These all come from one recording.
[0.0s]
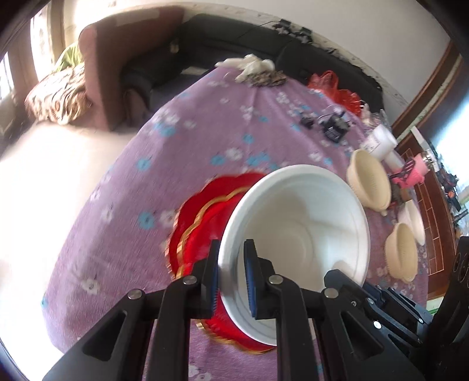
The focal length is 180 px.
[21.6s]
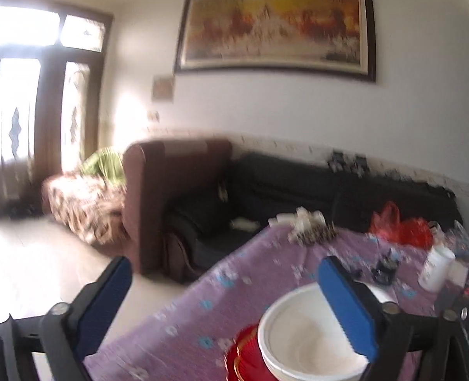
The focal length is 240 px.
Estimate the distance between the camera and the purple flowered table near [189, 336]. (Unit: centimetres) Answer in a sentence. Along the camera's viewing axis, the purple flowered table near [189, 336] is 30.9 centimeters out.
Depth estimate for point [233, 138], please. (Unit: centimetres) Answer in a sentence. Point [233, 138] has a depth from the camera of 209.3 centimeters.
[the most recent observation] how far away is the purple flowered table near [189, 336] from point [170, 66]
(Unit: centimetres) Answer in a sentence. distance from point [170, 66] to the purple flowered table near [189, 336] is roughly 256.1 centimeters
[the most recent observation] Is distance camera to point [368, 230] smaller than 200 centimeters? yes
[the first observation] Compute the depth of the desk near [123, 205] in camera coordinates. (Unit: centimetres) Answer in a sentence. The camera's distance to the desk near [123, 205] comes out to 20.4 centimeters.
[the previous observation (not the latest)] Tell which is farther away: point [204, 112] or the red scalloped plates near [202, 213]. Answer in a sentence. Seen from the camera, of point [204, 112] and the red scalloped plates near [202, 213] the further one is point [204, 112].
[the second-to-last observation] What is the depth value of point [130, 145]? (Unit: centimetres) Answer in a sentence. Point [130, 145] is at a depth of 25.2 centimeters.
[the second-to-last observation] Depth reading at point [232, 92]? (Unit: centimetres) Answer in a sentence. The camera sees point [232, 92] at a depth of 39.3 centimeters.
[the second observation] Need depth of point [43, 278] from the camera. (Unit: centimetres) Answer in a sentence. The camera sees point [43, 278] at a depth of 117.8 centimeters.
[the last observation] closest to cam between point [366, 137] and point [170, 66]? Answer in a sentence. From the camera's viewpoint, the closer of point [366, 137] and point [170, 66] is point [366, 137].
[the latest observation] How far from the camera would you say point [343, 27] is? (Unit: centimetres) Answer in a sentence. Along the camera's viewing axis, point [343, 27] is 145.1 centimeters out.
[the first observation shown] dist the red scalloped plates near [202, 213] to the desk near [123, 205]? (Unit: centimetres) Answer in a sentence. The distance from the red scalloped plates near [202, 213] to the desk near [123, 205] is 11.9 centimeters.
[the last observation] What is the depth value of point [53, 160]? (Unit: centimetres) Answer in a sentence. Point [53, 160] lies at roughly 232.3 centimeters from the camera.
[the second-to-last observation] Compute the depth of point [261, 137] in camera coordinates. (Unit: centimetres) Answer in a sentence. Point [261, 137] lies at roughly 33.2 centimeters from the camera.
